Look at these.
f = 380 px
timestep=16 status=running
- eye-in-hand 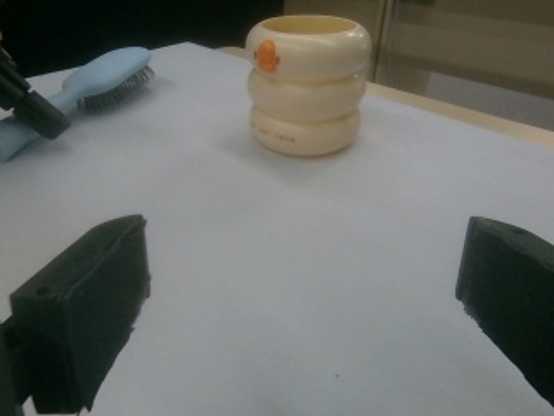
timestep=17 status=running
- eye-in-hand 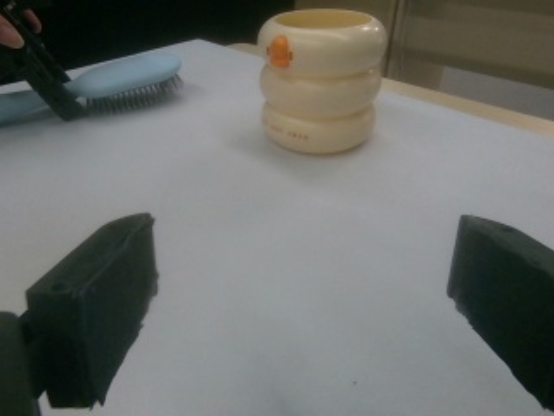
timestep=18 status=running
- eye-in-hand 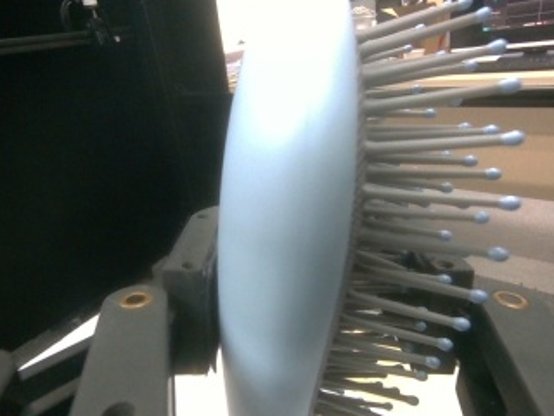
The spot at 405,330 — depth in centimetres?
7.5 cm
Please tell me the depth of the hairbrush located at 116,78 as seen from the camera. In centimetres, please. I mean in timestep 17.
39.5 cm
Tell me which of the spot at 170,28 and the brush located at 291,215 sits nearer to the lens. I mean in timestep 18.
the brush located at 291,215
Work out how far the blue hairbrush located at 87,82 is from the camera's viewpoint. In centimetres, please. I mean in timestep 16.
39.4 cm
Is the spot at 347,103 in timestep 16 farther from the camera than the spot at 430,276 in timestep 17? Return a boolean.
true
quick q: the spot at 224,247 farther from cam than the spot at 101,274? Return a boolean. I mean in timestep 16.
true
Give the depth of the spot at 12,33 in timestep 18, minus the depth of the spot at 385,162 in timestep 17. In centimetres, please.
68.6 cm
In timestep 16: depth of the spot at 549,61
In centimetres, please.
136.7 cm
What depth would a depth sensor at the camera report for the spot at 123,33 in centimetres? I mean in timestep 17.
94.5 cm
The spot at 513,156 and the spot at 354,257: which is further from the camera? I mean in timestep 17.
the spot at 513,156
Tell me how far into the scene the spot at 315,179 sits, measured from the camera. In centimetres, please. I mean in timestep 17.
29.7 cm
